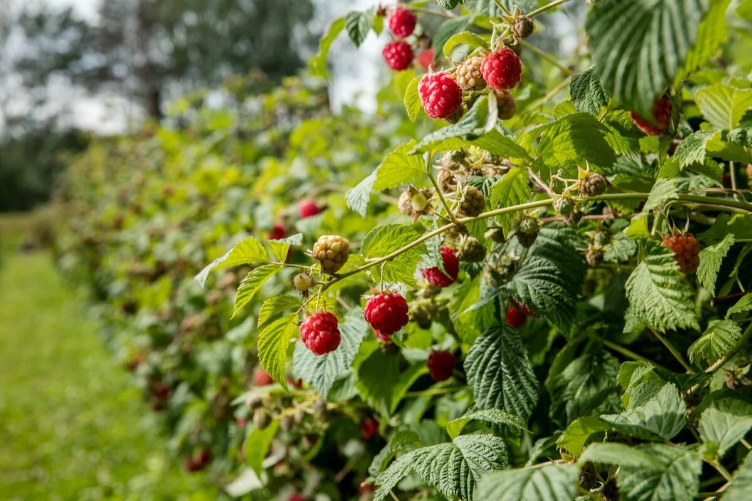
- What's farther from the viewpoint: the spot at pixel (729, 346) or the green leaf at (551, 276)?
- the green leaf at (551, 276)
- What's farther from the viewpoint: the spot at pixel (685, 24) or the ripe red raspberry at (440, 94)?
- the ripe red raspberry at (440, 94)
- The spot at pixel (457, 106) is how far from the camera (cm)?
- approx. 39.3 centimeters
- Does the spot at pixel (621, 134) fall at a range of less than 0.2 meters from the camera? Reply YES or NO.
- NO
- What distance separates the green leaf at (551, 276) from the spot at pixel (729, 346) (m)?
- approx. 0.092 meters
